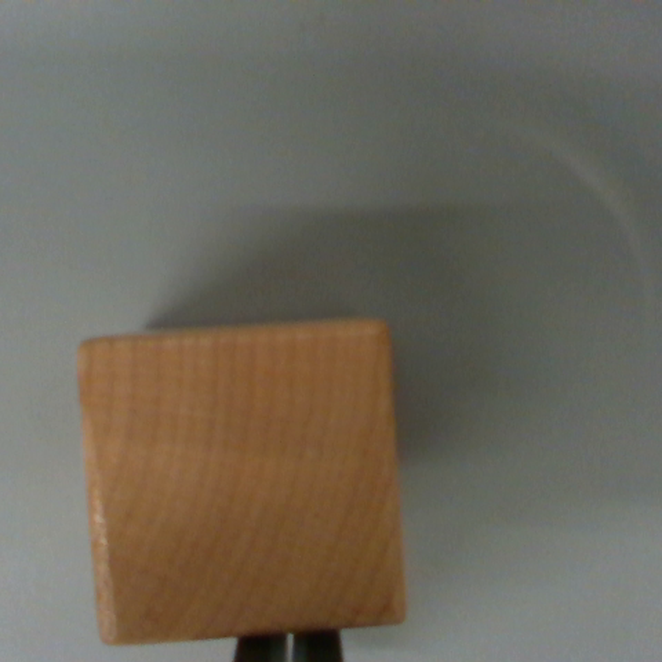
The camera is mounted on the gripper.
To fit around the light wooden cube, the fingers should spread 4.4 centimeters.
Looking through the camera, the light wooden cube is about 11.8 centimeters away.
